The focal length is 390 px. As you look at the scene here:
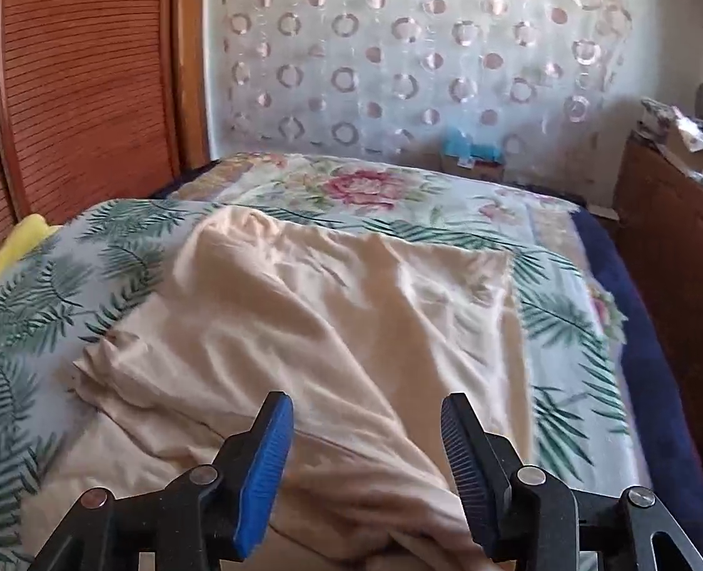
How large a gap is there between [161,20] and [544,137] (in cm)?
184.3

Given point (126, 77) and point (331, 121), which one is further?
point (331, 121)

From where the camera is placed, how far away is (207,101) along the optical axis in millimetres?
2112

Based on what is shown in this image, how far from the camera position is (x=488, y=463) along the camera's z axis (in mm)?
75

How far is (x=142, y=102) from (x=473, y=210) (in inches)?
46.39

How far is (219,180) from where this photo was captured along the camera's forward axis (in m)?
1.340

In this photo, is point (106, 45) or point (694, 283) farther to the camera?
point (694, 283)

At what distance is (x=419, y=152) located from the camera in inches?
80.45

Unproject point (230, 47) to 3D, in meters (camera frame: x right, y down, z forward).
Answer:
(-0.724, -1.413, 1.920)

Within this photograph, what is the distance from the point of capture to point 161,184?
1284mm

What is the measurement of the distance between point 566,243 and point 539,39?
119.9 cm

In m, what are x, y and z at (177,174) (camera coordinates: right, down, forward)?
(-0.675, -0.436, 1.366)

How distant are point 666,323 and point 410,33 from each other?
1.791 meters

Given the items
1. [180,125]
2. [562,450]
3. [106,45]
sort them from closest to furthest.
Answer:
[562,450]
[106,45]
[180,125]

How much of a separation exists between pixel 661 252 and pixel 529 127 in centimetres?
93.7

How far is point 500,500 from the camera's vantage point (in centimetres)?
6.5

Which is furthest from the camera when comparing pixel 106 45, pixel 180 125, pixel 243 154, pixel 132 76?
pixel 243 154

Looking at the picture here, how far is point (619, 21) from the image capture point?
128.4cm

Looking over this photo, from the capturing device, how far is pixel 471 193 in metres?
1.355

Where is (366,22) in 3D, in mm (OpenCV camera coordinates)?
(65, -1369, 1697)

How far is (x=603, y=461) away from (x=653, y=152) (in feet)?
6.187

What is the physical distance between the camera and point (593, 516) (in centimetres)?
5.7
